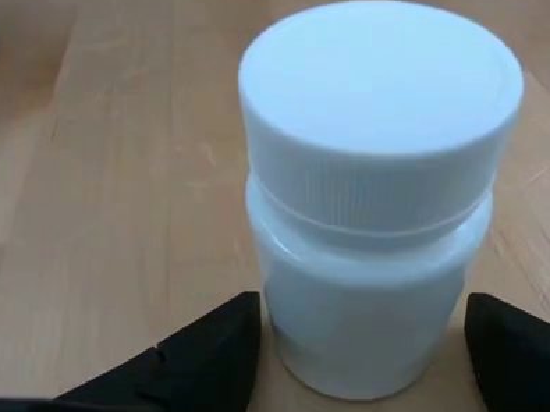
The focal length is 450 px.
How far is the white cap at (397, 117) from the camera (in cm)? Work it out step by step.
True size ~ 3.2 cm
Opposite edges: (244, 117), (514, 117)
Apparent size = 514 - 244 = 270 px
Distance from the camera = focal length * true size / apparent size = 450 * 3.2 / 270 = 5.3 cm
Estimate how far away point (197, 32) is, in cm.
20.5
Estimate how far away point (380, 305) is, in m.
0.066
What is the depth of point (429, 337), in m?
0.083
